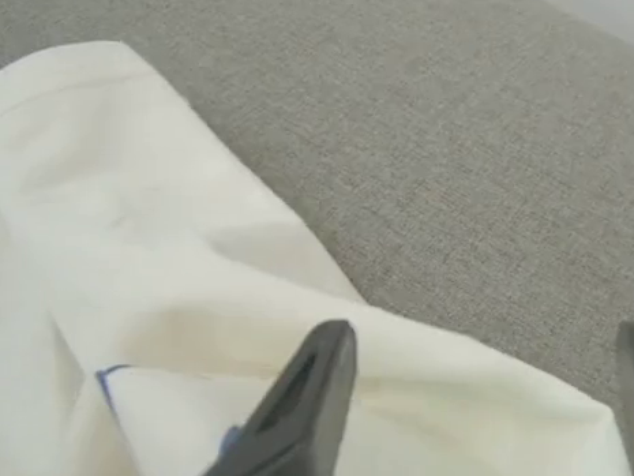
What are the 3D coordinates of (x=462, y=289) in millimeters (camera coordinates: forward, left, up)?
(230, -50, -17)

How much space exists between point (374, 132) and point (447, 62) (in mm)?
67

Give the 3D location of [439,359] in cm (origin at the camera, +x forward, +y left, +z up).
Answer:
(18.5, -3.4, -3.4)

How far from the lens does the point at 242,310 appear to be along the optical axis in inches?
7.19

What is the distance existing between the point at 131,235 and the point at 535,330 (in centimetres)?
12.8

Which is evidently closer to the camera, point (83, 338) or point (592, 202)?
point (83, 338)

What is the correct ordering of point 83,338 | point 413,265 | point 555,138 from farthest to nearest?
point 555,138 → point 413,265 → point 83,338

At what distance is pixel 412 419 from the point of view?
0.619ft

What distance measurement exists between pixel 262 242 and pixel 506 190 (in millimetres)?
103

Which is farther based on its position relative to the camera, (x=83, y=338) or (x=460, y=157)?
(x=460, y=157)

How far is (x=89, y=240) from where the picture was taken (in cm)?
21.3

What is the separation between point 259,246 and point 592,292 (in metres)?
0.117

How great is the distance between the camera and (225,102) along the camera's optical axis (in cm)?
28.8

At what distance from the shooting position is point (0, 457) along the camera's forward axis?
193 millimetres

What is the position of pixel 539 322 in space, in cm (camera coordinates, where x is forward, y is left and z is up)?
(22.1, -7.5, -2.8)

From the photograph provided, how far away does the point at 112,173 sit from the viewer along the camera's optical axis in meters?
0.236

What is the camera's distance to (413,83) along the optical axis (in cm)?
30.3

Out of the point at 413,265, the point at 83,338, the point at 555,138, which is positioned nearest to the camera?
the point at 83,338

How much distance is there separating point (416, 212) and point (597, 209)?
75mm

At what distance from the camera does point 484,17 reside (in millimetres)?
355

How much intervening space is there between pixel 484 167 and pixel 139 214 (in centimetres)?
13.0

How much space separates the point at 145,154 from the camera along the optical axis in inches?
9.57
